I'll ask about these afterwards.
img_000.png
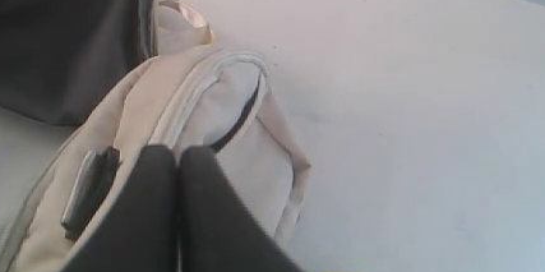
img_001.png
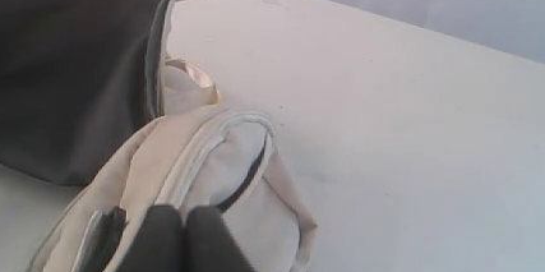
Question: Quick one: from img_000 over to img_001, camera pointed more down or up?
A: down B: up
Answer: B

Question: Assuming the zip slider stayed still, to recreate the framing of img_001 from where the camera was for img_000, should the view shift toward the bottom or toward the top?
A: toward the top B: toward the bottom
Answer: A

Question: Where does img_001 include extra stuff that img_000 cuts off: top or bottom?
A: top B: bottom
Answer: A

